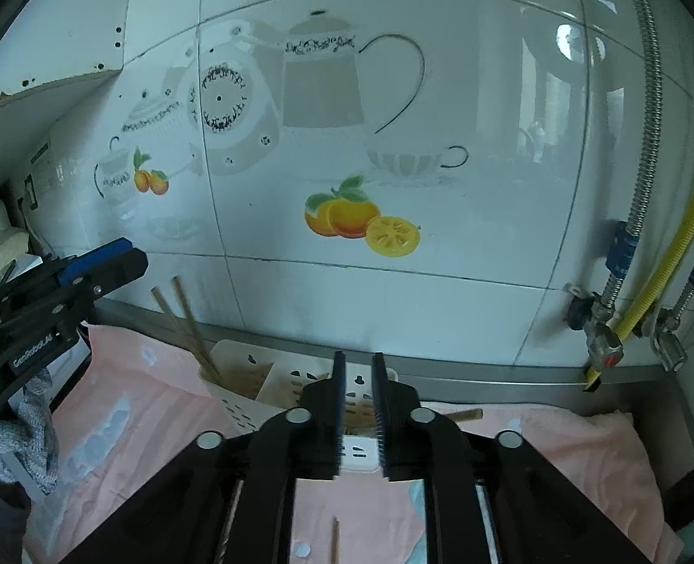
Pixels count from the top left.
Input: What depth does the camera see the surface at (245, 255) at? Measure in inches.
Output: Close to 11.3 in.
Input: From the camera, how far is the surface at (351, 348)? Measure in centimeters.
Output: That's 32.4 cm.
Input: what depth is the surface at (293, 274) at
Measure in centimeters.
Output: Looks like 28.5 cm.
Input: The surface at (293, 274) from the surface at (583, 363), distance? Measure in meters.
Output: Best guess: 0.367 m.
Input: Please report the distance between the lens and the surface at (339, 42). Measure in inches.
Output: It's about 6.3 in away.
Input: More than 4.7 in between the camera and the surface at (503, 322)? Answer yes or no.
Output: yes
